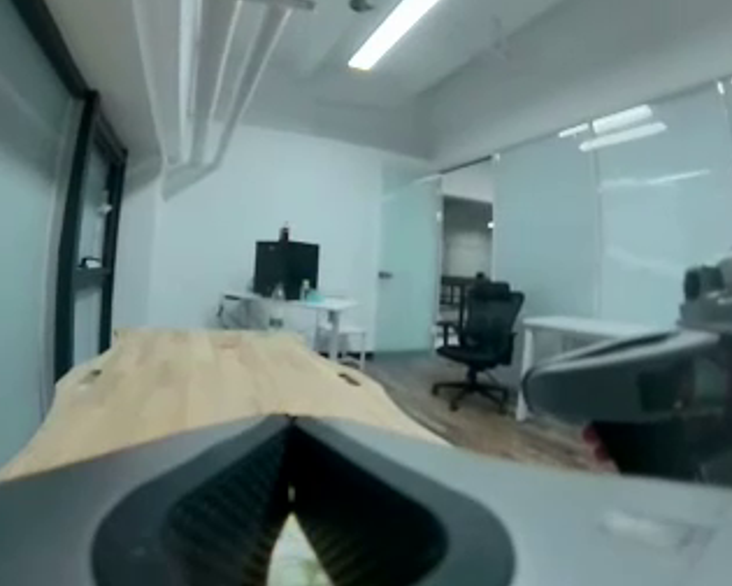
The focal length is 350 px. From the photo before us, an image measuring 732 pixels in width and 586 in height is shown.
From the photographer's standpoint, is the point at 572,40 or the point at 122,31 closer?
the point at 122,31

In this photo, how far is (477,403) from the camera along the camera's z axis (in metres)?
3.136

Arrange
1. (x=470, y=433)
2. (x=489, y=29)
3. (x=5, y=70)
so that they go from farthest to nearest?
1. (x=489, y=29)
2. (x=470, y=433)
3. (x=5, y=70)

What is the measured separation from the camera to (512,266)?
143.25 inches

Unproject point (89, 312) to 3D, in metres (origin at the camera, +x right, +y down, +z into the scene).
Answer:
(-1.733, 0.178, 1.802)

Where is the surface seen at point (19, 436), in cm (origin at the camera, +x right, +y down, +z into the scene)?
(-123.6, 59.9, 88.6)

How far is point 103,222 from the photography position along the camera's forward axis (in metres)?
1.888

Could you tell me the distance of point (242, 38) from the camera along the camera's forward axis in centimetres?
274.0

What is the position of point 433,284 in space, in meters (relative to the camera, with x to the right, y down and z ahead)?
(0.888, -0.100, 4.703)

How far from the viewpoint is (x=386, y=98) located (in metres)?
4.182

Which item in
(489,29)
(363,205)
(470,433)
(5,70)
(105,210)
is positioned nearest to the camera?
(5,70)

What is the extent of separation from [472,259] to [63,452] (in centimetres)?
494.7

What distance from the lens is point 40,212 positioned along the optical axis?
96.5 cm

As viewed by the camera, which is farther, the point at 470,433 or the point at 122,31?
the point at 470,433

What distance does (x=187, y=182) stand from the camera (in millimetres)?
3124

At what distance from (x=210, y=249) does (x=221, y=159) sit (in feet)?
3.060

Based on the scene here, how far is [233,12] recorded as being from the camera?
3.355 ft

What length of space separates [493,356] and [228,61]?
3.891m

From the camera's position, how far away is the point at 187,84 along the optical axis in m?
1.863

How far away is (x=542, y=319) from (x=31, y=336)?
3208 mm

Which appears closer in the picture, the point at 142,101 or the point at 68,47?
the point at 68,47

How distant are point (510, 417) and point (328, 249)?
2450mm

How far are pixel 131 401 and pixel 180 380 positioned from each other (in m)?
0.175
